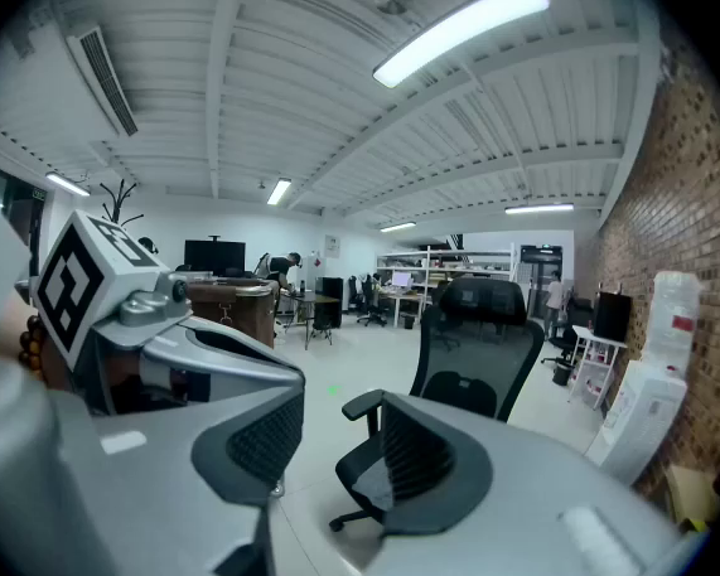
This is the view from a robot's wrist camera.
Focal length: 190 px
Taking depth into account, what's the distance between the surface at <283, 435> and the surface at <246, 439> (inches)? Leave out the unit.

1.1

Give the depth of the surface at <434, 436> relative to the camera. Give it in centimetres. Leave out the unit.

5.7

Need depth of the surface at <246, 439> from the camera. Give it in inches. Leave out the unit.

2.5

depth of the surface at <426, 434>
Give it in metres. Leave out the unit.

0.061

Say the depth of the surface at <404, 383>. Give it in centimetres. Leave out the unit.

256.0

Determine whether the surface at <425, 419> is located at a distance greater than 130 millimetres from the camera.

no

